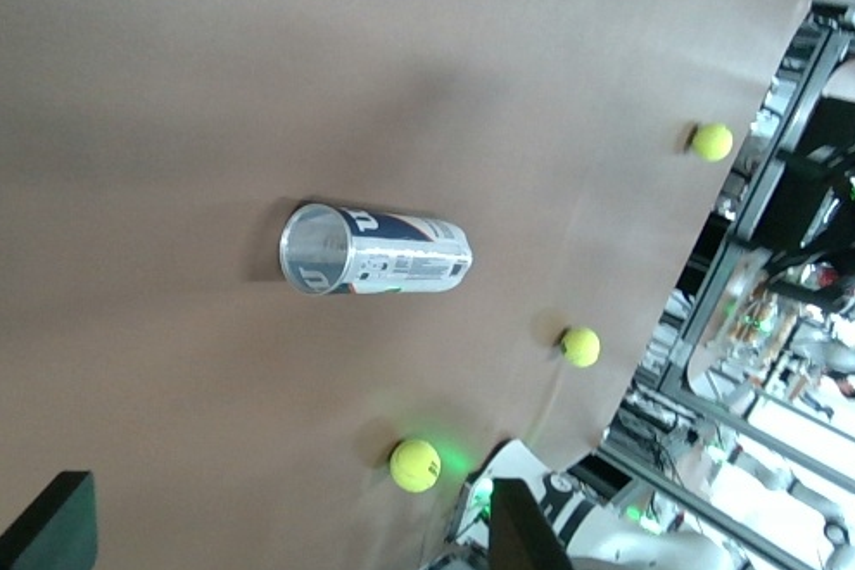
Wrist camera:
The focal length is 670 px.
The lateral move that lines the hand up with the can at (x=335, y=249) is 0.01 metres to the right.
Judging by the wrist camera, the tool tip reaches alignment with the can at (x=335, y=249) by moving up.
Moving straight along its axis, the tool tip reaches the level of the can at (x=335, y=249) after 0.39 metres.
